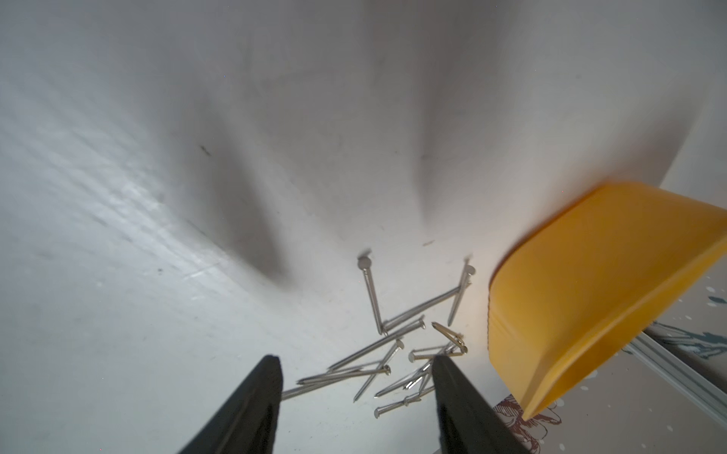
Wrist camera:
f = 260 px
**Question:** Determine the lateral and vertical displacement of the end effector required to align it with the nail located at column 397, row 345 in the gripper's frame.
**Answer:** Right: 28 millimeters, down: 74 millimeters

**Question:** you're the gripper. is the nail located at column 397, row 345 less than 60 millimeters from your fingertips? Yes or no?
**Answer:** No

